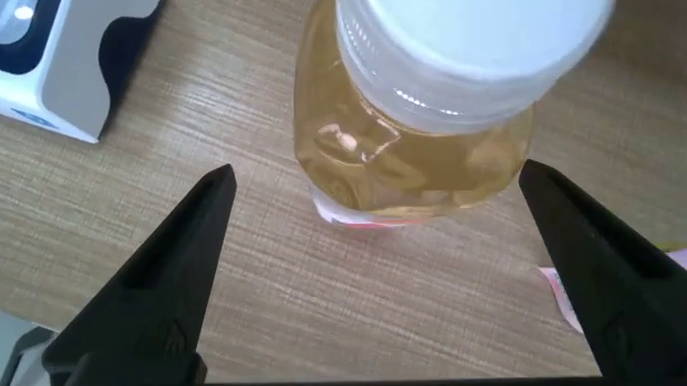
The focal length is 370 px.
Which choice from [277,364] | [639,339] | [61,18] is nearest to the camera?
[639,339]

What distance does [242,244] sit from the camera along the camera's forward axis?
8.61 inches

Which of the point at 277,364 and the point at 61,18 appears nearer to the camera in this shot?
the point at 61,18

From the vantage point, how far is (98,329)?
6.5 centimetres

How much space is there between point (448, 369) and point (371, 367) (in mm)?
46

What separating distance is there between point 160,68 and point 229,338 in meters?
0.174

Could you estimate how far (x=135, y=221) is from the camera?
21.8cm

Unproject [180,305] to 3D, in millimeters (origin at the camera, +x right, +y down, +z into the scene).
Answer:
(-35, 25, 79)

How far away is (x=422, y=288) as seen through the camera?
0.721ft

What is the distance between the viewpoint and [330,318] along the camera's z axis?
215 millimetres

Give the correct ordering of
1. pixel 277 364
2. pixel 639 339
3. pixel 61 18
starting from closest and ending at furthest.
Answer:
1. pixel 639 339
2. pixel 61 18
3. pixel 277 364

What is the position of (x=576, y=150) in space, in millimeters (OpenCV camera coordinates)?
(154, -28, 236)

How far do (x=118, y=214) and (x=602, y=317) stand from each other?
0.239 m

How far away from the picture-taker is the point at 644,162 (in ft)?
0.777

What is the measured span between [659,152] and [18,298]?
1.349 feet

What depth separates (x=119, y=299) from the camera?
0.071 meters

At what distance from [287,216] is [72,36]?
140mm

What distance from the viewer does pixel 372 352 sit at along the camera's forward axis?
21.3 centimetres

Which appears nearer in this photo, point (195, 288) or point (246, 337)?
point (195, 288)

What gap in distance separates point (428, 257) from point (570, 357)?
10.6 centimetres

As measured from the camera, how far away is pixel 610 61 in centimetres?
24.6

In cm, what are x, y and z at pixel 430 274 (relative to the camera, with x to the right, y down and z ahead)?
(5.4, 5.0, 22.1)
